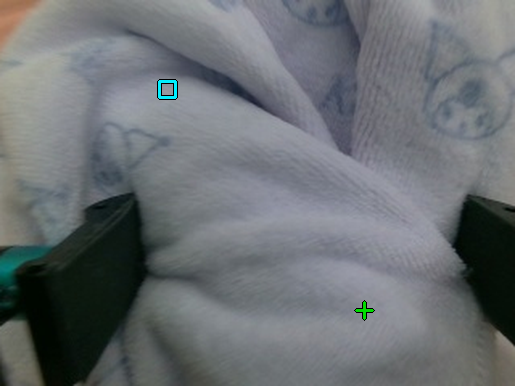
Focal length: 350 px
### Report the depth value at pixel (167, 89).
90 millimeters

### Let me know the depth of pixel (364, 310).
80 millimeters

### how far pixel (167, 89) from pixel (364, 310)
73 millimeters

